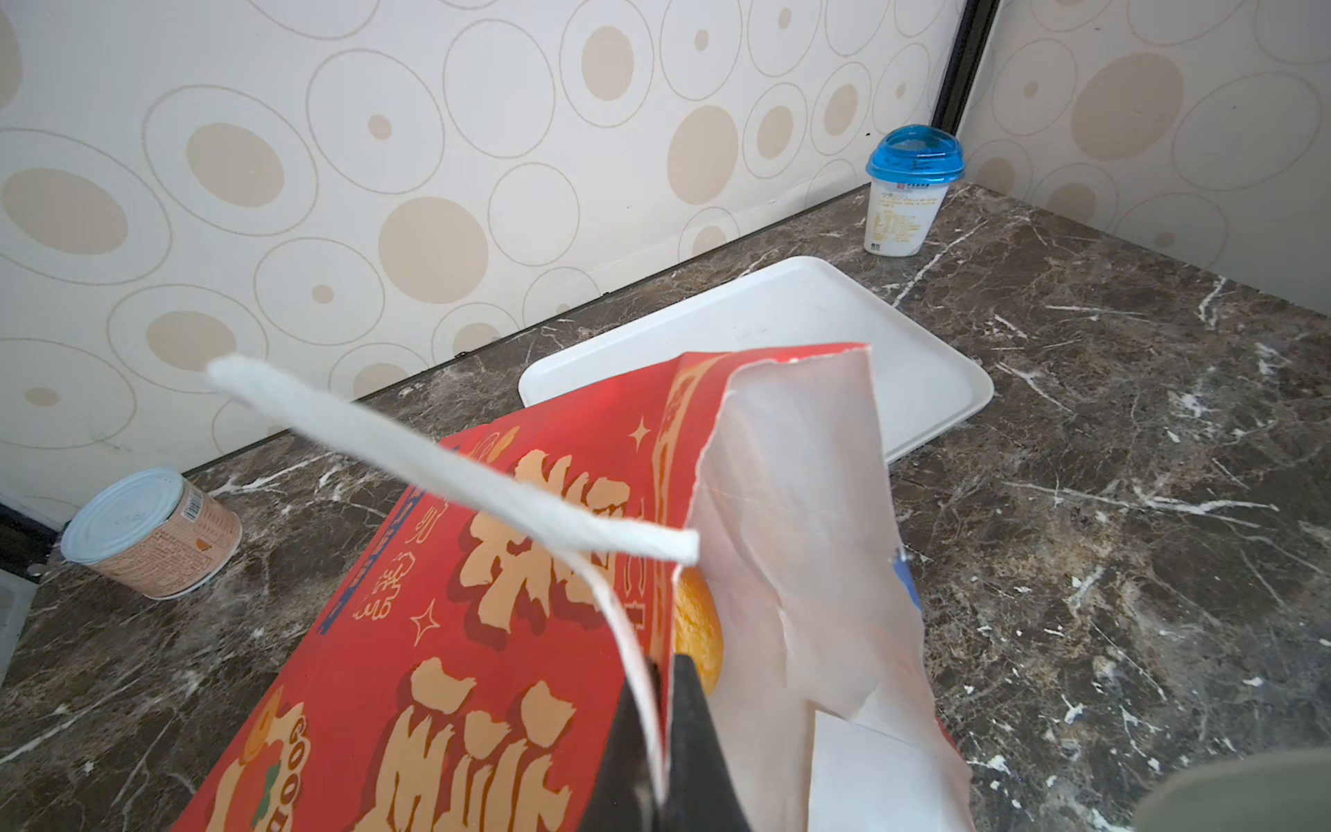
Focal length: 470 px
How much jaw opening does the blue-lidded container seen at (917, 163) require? 9.1 centimetres
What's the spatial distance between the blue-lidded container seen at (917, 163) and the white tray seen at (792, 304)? 18.6 centimetres
